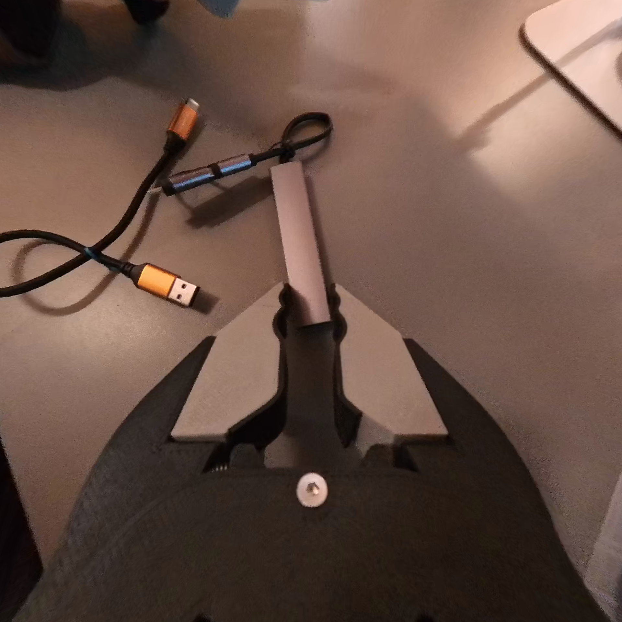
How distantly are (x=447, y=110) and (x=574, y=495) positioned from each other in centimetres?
26.4

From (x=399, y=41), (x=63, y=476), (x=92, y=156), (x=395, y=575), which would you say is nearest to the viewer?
(x=395, y=575)

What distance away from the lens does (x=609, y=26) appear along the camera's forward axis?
238 mm

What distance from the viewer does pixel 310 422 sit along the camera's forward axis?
0.454 feet

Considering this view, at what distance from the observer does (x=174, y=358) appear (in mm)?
140

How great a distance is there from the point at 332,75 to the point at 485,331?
21.6 cm

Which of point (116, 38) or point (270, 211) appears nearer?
point (270, 211)

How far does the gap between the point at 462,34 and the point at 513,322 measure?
252 mm

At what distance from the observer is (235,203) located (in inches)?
6.52

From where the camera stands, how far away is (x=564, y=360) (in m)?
0.159

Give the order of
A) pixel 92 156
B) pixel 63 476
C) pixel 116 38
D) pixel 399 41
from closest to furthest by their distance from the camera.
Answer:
pixel 63 476
pixel 92 156
pixel 116 38
pixel 399 41

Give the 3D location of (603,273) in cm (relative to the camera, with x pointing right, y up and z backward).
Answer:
(19.8, 2.6, -17.7)

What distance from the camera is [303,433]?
0.448ft

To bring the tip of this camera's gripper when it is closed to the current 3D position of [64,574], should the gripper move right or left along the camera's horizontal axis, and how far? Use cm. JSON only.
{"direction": "left", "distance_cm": 3.9}

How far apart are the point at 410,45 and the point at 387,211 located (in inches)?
6.33

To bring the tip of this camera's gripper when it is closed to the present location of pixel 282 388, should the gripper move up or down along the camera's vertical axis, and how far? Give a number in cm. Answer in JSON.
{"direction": "down", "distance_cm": 3.7}

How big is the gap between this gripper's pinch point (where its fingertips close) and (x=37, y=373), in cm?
14.7

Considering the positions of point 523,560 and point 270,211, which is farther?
point 270,211

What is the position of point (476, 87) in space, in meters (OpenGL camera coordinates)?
(0.133, 0.179, -0.210)

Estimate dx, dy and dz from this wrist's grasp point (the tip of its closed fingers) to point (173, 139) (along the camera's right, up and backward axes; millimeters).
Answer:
(-86, 93, -11)

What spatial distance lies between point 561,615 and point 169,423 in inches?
3.07

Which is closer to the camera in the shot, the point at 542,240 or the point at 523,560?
the point at 523,560

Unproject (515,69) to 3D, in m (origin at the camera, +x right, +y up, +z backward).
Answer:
(0.172, 0.203, -0.219)

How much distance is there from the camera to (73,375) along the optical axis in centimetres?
13.3

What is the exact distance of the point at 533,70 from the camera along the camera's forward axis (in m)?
0.221

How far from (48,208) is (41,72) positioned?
0.348 ft

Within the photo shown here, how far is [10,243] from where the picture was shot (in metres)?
0.146
